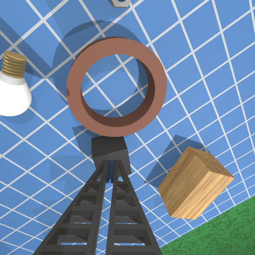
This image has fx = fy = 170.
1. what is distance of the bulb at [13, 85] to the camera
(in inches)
Approx. 6in
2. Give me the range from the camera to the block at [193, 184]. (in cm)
Approx. 23cm
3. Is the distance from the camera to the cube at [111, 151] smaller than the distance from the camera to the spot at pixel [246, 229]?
Yes
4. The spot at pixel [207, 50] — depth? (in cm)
Approx. 19cm
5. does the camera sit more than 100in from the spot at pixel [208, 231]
No
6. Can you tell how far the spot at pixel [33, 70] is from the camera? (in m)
Approx. 0.17m
